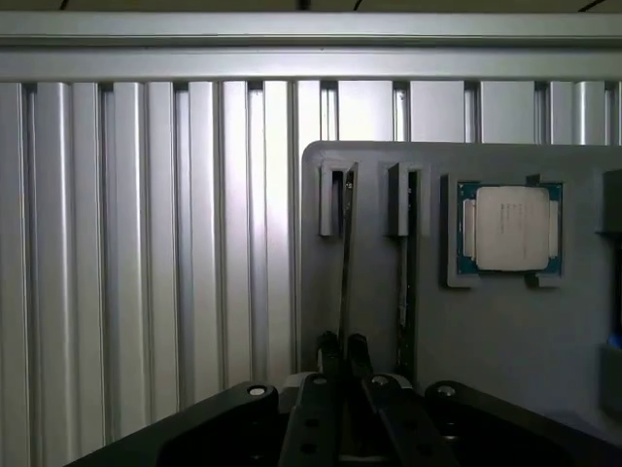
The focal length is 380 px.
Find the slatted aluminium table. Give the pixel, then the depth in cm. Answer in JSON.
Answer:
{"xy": [146, 243], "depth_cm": 20.6}

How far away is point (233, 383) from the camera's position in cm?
20.5

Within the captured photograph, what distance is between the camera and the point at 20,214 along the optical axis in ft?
0.67

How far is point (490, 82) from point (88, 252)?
0.24m

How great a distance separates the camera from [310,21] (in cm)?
20.5

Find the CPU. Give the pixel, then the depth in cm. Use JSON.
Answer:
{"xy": [508, 229], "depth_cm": 19.1}

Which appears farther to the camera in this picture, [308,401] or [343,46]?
[343,46]

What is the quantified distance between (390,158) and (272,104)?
0.228 feet

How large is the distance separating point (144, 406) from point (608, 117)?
30.2 centimetres

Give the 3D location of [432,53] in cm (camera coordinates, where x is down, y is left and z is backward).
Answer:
(-10.1, -6.7, -20.8)

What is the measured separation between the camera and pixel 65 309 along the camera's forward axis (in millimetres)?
204

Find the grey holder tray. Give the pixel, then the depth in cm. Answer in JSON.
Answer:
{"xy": [486, 341], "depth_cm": 20.4}

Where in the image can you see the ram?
(347, 254)

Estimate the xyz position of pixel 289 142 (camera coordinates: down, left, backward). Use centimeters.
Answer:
(-5.1, 1.1, -20.7)

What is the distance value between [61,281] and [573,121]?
0.29 meters

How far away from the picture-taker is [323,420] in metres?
0.09

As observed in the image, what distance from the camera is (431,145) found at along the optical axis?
0.20m

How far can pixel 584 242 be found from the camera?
20.5 cm

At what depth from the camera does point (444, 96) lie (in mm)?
208
